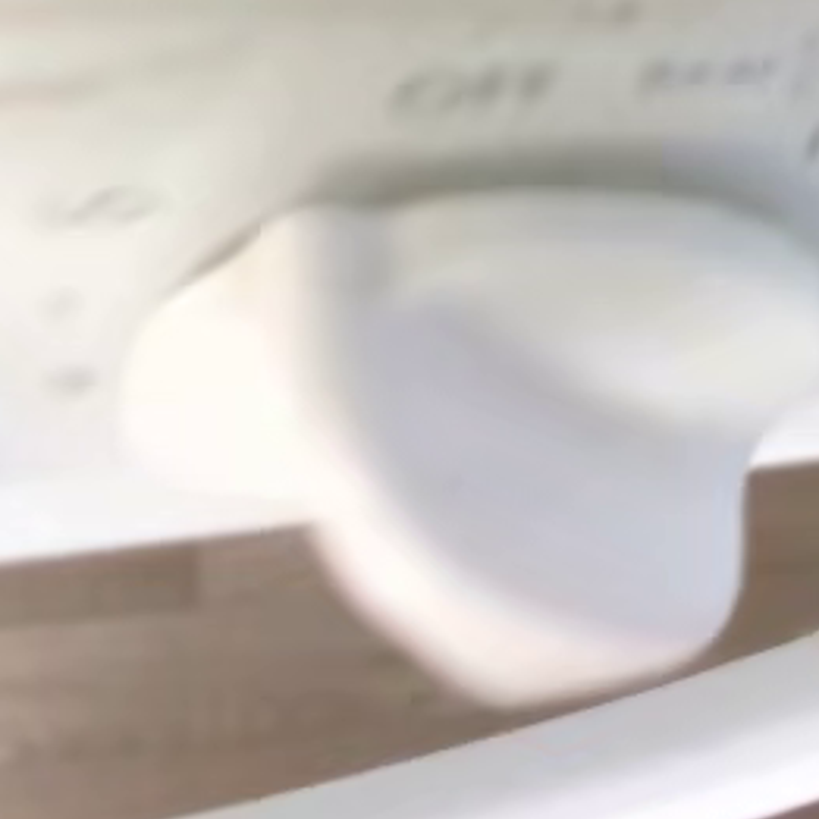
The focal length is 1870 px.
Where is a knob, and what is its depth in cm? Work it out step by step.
Pixel: (506, 393)
Edges: (374, 620), (548, 193)
Span in pixels = √((548 - 374)² + (620 - 193)²) = 461 px
Physical span ≈ 2.9 cm
Depth = focal length · physical span / span in pixels = 1870 · 2.9 / 461 = 11.8 cm
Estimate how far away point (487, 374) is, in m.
0.116
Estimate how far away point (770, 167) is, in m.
0.123
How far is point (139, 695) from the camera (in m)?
0.985
